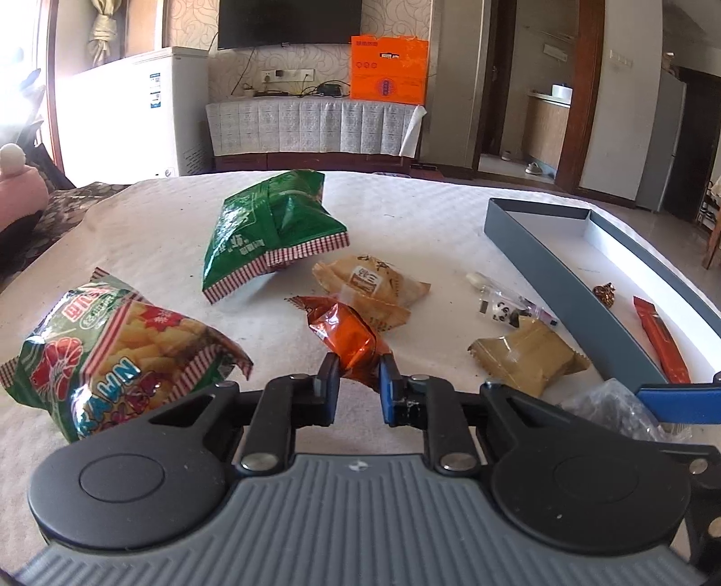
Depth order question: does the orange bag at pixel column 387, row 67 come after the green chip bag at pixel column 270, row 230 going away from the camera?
yep
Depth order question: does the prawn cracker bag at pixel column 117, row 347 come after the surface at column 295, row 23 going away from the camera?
nope
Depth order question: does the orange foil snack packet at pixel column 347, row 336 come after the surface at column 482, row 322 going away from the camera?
nope
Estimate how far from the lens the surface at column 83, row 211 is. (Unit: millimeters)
It's about 400 millimeters away.
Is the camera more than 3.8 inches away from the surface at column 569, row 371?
yep
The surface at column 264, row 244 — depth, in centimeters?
Around 23.7 centimeters.
